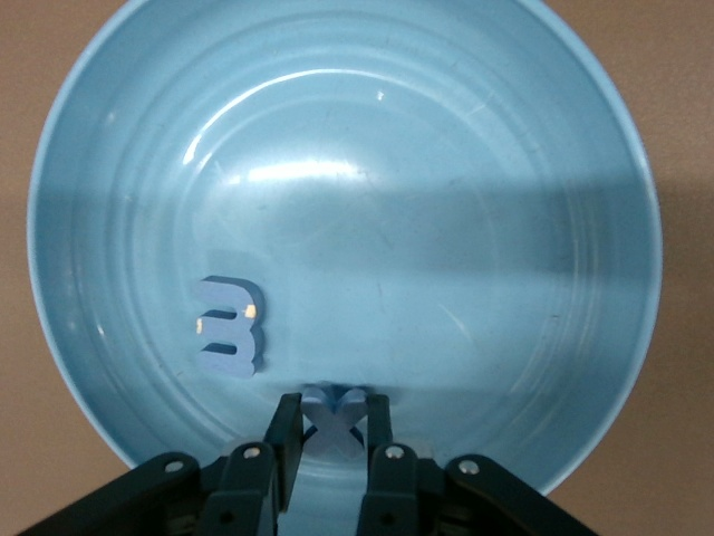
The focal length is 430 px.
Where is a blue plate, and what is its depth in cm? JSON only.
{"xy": [420, 172], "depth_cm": 14.5}
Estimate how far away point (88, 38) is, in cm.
15.5
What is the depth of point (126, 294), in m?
0.163
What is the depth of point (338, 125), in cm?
14.5
